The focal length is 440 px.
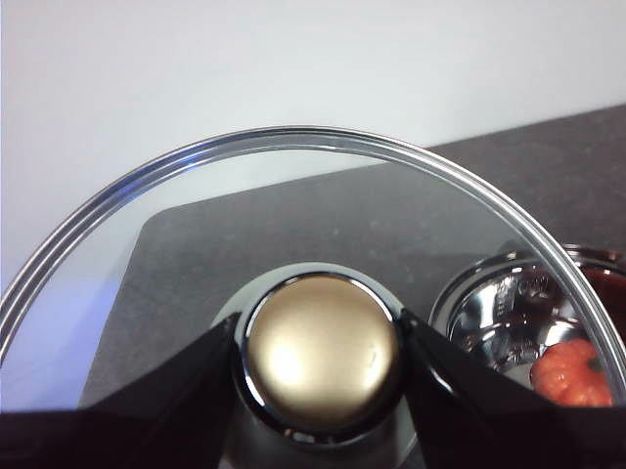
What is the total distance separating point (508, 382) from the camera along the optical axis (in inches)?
3.46

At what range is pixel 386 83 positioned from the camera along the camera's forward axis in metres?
0.787

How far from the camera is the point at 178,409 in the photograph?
0.082 m

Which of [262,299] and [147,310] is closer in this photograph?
[262,299]

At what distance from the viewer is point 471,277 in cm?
42.7

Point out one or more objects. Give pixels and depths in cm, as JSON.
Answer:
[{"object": "lid", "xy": [293, 195], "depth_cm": 85.4}]

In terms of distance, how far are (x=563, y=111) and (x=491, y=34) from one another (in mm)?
229

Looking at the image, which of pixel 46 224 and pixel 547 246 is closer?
pixel 547 246

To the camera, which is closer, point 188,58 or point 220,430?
point 220,430

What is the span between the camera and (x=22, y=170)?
802 millimetres

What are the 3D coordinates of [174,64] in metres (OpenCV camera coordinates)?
(-0.238, -0.279, 0.730)

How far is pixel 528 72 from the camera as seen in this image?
793mm

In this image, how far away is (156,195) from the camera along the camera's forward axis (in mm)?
895

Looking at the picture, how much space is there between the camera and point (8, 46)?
680 mm

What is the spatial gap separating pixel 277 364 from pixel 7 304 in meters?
0.098

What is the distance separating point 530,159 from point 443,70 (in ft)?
0.711

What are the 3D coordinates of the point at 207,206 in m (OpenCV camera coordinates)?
(-0.226, -0.057, 0.891)

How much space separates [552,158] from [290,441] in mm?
797
